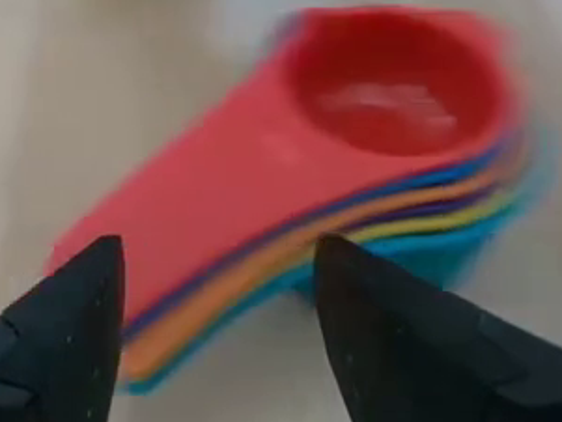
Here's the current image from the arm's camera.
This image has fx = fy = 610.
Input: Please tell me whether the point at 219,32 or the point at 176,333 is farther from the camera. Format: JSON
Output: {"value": "point at 219,32"}
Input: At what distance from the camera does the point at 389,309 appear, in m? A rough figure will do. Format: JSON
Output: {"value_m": 0.08}
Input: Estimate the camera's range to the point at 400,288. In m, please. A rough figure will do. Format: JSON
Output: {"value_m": 0.09}
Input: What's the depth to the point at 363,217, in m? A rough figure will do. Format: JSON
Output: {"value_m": 0.15}
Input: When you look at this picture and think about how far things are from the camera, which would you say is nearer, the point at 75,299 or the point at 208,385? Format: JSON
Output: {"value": "point at 75,299"}
